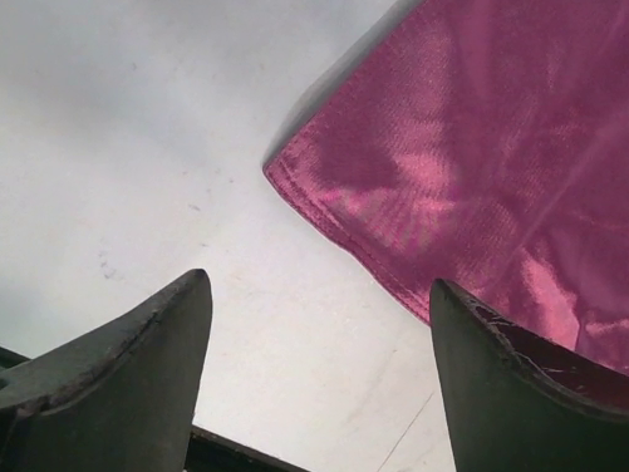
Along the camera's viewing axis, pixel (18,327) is 7.5 in out.
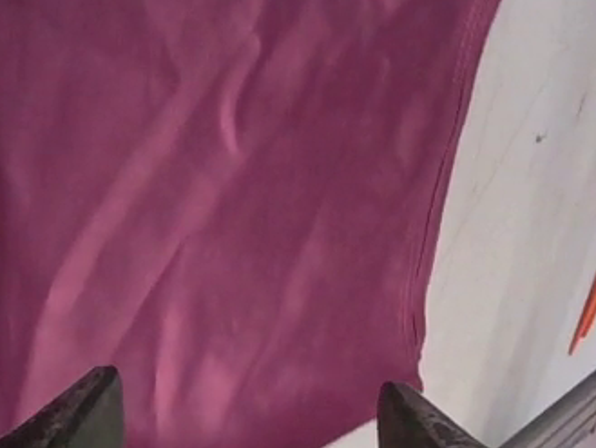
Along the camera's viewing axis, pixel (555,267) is 20.5 in out.
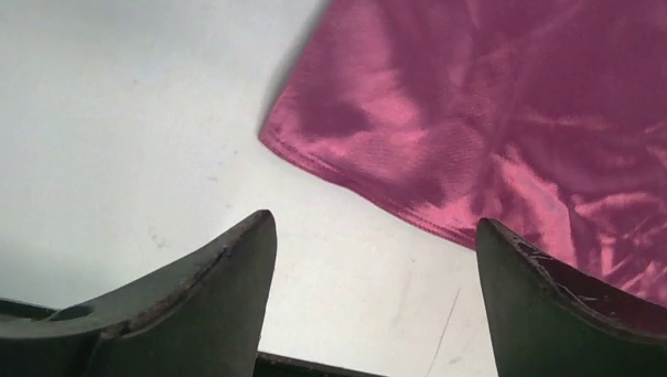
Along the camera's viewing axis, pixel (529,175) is 10.3 in out.
